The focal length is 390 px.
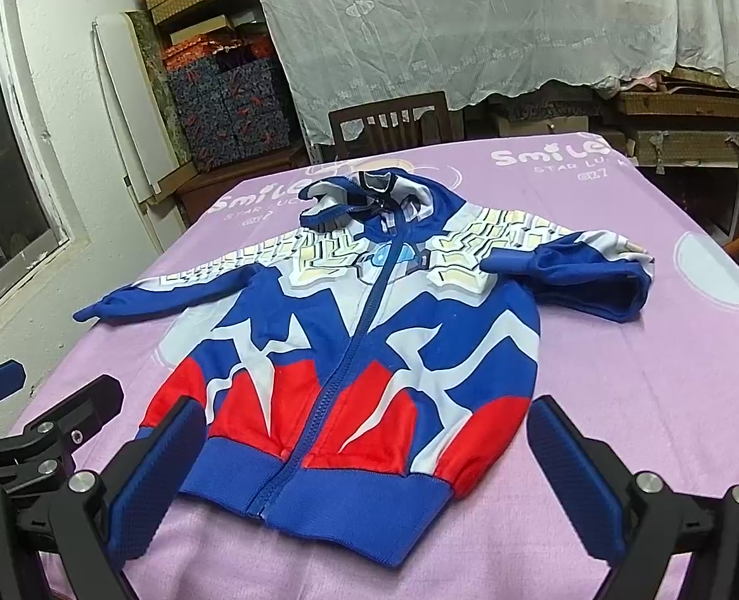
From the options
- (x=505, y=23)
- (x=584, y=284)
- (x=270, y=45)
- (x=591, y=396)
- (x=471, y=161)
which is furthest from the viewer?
(x=270, y=45)

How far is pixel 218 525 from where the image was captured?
0.712 ft

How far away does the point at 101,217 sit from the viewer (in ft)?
3.901

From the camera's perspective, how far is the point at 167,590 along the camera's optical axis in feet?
0.572

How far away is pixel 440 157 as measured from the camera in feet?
2.413

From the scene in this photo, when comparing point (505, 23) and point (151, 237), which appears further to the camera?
point (151, 237)

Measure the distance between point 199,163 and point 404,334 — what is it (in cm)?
165.9

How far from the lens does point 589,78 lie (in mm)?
1015

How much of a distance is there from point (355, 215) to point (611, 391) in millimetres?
407

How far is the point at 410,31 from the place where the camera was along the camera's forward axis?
1.038 metres

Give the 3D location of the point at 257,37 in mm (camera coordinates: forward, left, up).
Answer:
(1575, 561, 1314)

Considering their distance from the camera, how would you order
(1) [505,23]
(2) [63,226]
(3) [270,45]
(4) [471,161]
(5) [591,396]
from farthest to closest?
1. (3) [270,45]
2. (2) [63,226]
3. (1) [505,23]
4. (4) [471,161]
5. (5) [591,396]

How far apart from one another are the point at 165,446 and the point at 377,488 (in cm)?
14.5

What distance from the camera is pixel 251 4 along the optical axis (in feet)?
4.497

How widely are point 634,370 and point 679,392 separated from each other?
1.69 inches

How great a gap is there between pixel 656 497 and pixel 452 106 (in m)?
1.336

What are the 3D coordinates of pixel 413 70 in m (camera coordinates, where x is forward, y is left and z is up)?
(1.116, -0.146, 0.752)

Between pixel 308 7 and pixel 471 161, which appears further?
pixel 308 7

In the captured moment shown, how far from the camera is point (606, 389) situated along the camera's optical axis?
0.242 m

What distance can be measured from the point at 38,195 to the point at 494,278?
4.851 ft

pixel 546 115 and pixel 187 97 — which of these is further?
pixel 187 97

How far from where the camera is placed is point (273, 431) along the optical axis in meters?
0.262

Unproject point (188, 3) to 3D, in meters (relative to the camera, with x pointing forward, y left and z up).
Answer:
(1.146, 0.752, 1.233)
